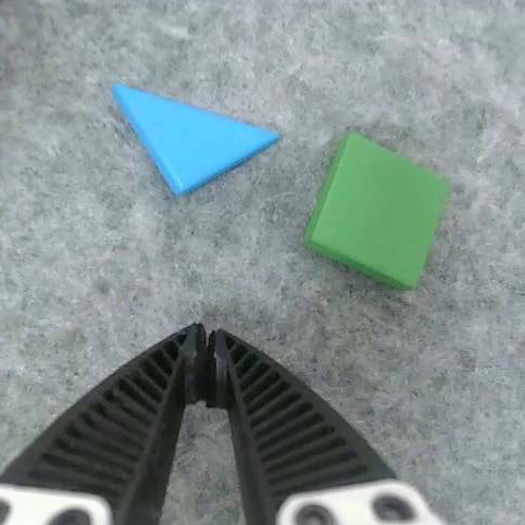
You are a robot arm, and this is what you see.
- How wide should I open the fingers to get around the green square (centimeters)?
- 3.6 cm
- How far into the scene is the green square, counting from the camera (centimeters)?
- 14.2 cm
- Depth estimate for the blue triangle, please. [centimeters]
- 13.6 cm
